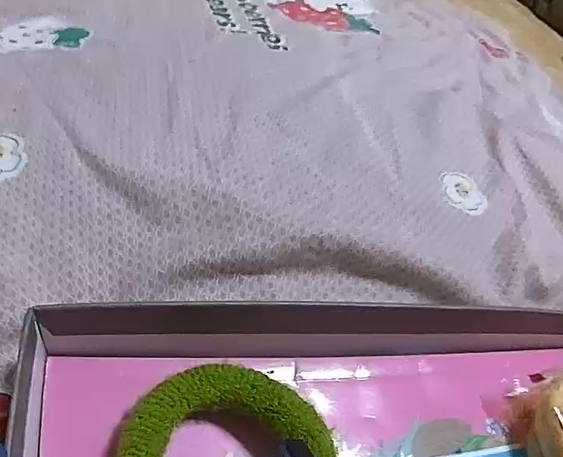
So how far away from us is the spot at 438,260 in this picture, in cm? Roughly is fine.
approx. 24 centimetres
What's the spatial distance between the spot at 338,390 and the spot at 356,320, in cm? Roughly is fine.
approx. 3 centimetres
I'd like the distance from the camera to the spot at 338,390. Report lengths in cm. Roughly is fine.
approx. 18 centimetres
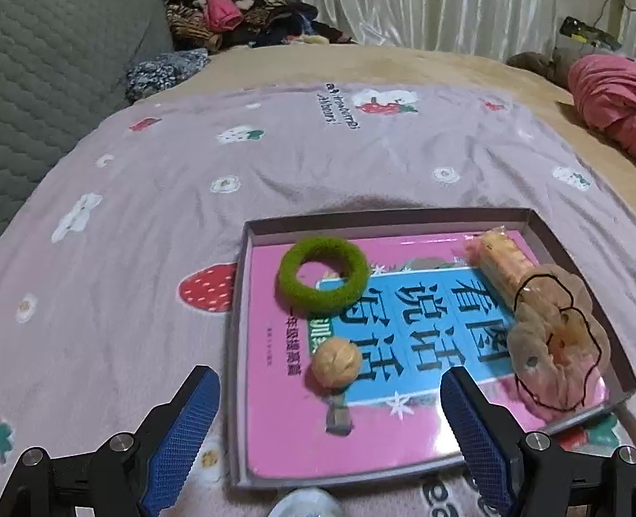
So how far away from us is the spot at 248,27 in this picture, in cm? Roughly is fine.
approx. 134 centimetres
What's the spatial distance between the spot at 134,339 and the spot at 437,468, in cm? Roughly is fine.
approx. 25 centimetres
I'd like the distance from the camera to the spot at 262,33. Report lengths in cm. Roughly is fine.
approx. 140 centimetres
